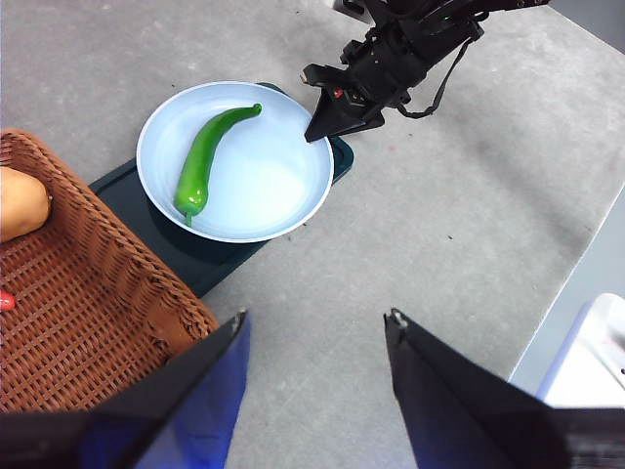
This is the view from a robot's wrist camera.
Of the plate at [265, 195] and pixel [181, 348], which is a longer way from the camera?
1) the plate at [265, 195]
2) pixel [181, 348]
1) the plate at [265, 195]
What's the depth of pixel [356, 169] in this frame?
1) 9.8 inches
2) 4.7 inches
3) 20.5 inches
3) 20.5 inches
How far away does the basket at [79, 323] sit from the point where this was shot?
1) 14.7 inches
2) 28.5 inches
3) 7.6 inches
1) 14.7 inches
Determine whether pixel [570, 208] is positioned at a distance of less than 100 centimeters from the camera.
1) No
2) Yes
2) Yes
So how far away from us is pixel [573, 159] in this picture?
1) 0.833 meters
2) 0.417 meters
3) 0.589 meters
3) 0.589 meters
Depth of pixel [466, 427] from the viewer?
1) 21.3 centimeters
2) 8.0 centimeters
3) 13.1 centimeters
2) 8.0 centimeters
